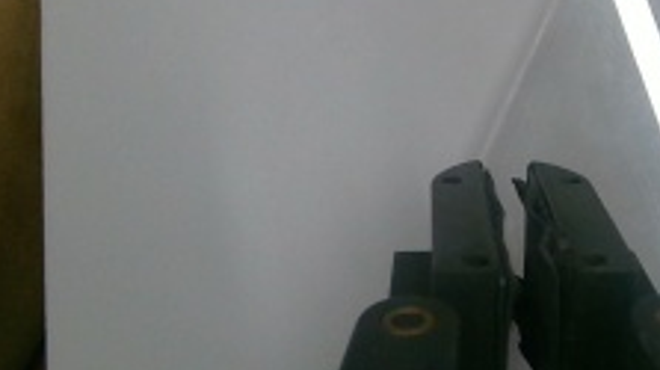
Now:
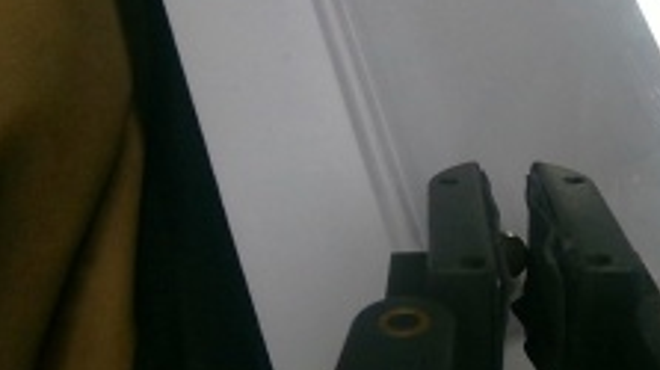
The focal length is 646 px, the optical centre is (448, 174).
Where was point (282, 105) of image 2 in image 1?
out of view
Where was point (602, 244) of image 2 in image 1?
on the gripper
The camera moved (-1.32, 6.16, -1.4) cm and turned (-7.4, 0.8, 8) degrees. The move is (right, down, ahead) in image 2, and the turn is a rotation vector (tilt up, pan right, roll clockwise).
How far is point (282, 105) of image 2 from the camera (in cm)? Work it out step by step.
In image 1: out of view, so can't triangulate
Estimated depth ≈ 12.9 cm
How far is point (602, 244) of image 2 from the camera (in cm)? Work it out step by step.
In image 1: it moves with the camera, so can't triangulate
Estimated depth ≈ 7.9 cm
